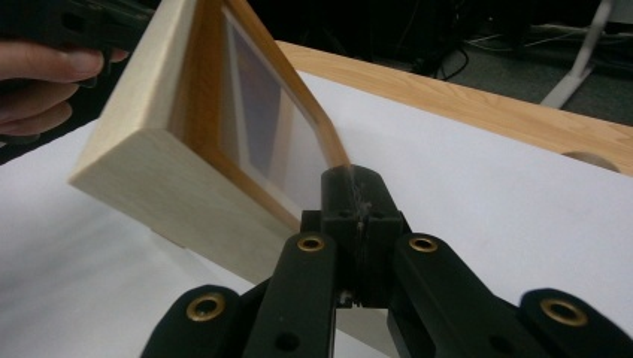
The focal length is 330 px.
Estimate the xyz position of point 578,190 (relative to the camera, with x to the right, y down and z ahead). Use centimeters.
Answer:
(21.1, 0.9, 25.9)

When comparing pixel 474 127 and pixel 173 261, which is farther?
pixel 474 127

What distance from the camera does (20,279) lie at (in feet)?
0.934

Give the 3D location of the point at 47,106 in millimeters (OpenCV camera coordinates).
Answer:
(-161, -43, 193)

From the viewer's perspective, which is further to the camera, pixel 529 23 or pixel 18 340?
pixel 529 23

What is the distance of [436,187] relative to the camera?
28.5 centimetres

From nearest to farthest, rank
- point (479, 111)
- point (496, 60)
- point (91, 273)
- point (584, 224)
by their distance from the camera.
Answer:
point (584, 224) → point (91, 273) → point (479, 111) → point (496, 60)

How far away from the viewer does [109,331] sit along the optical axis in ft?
0.774

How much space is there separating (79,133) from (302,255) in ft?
1.701

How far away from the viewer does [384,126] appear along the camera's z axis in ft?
1.180

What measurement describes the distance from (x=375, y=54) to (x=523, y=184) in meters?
1.421

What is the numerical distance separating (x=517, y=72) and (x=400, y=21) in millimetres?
599

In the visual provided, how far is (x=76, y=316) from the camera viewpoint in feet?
0.816

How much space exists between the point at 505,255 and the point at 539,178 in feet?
0.296

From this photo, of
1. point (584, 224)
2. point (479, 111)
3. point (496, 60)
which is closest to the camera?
point (584, 224)

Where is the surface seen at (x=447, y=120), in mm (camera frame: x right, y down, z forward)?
(142, -63, 350)

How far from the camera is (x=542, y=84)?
1.391 m

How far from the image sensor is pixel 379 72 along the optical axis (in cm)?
48.5

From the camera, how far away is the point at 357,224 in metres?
0.081

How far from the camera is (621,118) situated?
3.876 feet

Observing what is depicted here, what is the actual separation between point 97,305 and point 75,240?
8.9cm

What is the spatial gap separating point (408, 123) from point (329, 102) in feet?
0.355

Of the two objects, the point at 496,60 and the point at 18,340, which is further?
the point at 496,60
